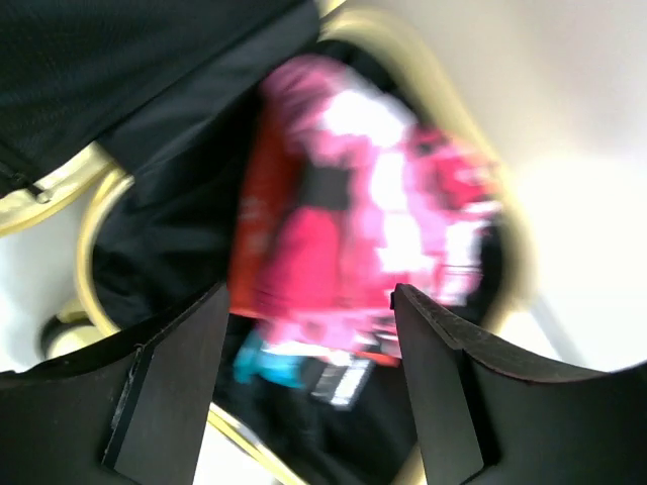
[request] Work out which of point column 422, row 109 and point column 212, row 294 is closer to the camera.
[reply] Point column 212, row 294.
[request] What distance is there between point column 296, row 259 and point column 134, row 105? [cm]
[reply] 16.4 cm.
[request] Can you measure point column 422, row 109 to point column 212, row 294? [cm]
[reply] 40.7 cm.
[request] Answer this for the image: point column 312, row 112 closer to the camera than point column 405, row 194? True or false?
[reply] True.
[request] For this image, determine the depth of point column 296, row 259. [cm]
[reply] 30.7 cm.
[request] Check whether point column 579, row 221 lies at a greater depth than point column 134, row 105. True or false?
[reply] True.
